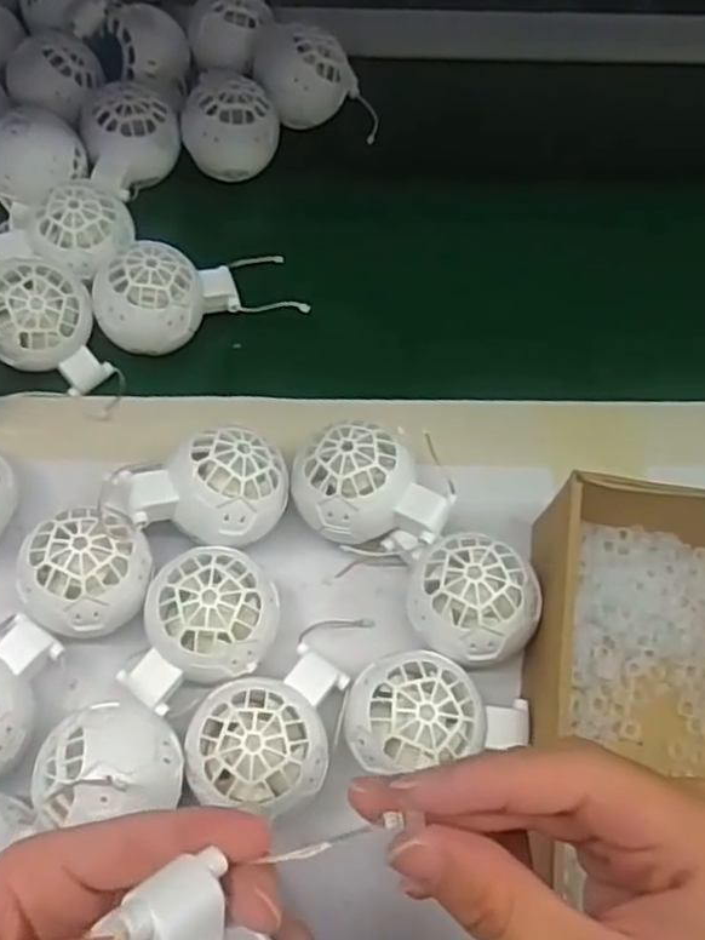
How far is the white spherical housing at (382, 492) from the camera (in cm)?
41.5
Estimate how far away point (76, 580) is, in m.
0.365
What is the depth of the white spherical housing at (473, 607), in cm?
39.6
